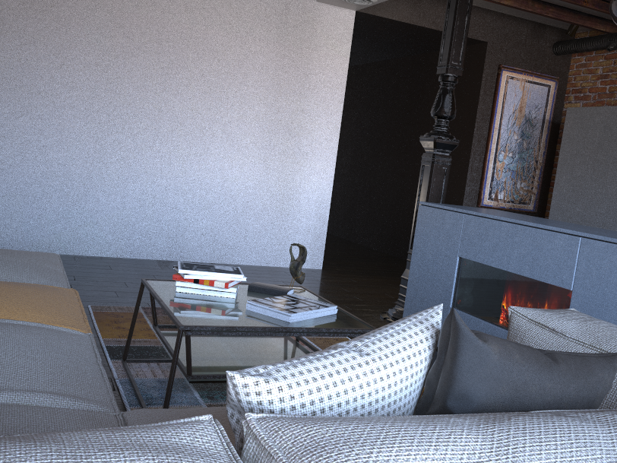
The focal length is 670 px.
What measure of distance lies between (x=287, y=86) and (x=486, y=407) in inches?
205

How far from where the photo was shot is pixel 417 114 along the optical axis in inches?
312

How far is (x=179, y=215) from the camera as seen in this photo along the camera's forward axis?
19.2ft

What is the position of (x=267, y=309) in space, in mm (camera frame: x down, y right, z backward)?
(293, -156, -2546)

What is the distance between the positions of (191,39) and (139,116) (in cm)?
79

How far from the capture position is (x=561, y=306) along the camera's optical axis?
10.3ft

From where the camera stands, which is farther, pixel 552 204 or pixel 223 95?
pixel 552 204

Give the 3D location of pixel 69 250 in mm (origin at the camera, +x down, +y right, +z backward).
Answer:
(156, -1952, -5526)

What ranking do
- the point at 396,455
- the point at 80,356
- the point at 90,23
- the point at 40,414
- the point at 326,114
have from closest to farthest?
the point at 396,455, the point at 40,414, the point at 80,356, the point at 90,23, the point at 326,114

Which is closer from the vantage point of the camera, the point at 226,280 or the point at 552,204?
the point at 226,280

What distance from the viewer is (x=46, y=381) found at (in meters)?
1.62

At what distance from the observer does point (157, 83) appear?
221 inches

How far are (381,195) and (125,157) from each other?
3835mm

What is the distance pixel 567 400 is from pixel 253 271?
4.76m

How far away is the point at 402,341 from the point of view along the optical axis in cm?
115

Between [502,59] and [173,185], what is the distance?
3.60m

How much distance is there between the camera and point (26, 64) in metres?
5.21

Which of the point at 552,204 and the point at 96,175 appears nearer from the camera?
the point at 96,175

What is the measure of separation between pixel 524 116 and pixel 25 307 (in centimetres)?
596

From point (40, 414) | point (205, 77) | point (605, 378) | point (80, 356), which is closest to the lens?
point (605, 378)

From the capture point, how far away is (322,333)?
2463 mm

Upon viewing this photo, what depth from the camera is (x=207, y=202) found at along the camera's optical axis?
592 centimetres

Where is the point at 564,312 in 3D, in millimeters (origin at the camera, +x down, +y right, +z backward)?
(236, 752, -1965)
